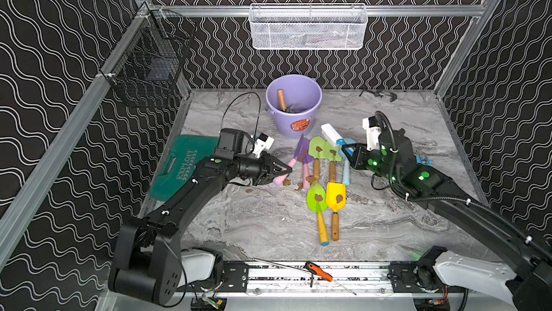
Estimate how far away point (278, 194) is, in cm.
92.6
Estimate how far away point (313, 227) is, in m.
0.851
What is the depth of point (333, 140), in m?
0.820
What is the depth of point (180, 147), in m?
0.984
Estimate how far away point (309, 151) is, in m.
1.007
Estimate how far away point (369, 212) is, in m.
0.881
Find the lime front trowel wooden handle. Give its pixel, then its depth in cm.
(280, 96), 104.0 cm
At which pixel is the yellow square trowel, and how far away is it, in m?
(335, 192), 0.915 m
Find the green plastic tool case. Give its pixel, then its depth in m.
(181, 161), 0.940 m
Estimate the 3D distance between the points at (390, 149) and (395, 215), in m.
0.409
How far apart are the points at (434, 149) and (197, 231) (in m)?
0.906
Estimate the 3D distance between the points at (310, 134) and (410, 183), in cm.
54.9
